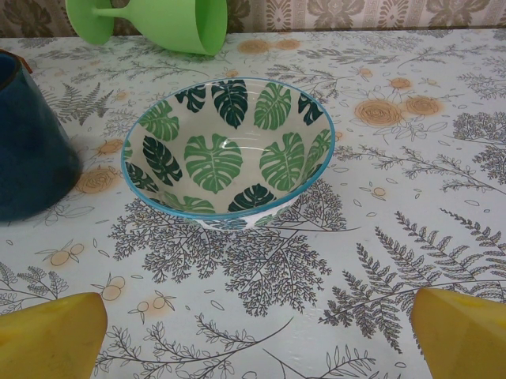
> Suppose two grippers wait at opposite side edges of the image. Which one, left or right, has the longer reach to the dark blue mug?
Right
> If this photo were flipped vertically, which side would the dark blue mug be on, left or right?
Left
